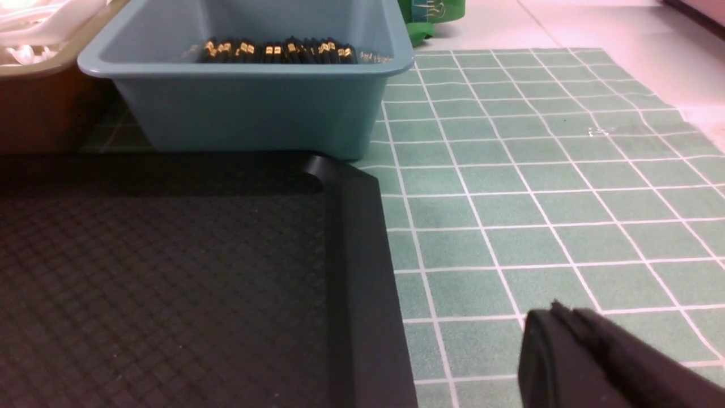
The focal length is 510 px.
- Locate a blue box with one point. Not visible? Then just say "can't see it".
- (255, 107)
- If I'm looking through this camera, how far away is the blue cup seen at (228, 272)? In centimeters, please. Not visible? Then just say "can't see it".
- can't see it
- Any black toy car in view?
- no
